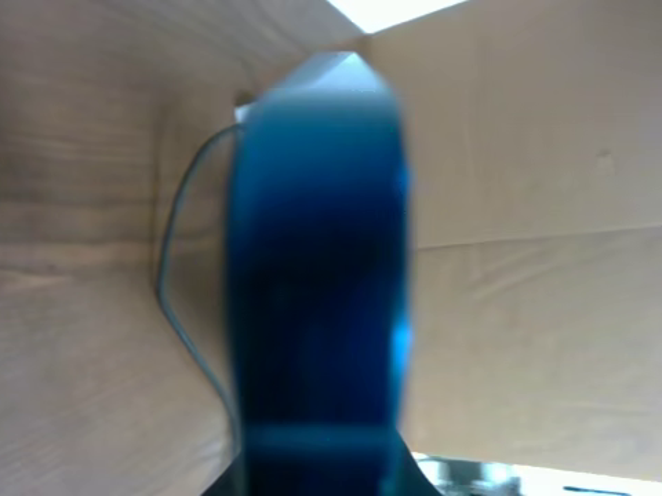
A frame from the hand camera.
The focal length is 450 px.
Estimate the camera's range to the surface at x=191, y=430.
364 millimeters.

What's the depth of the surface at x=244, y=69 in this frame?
480 millimeters.

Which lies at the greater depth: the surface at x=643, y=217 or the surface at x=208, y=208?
The surface at x=643, y=217.

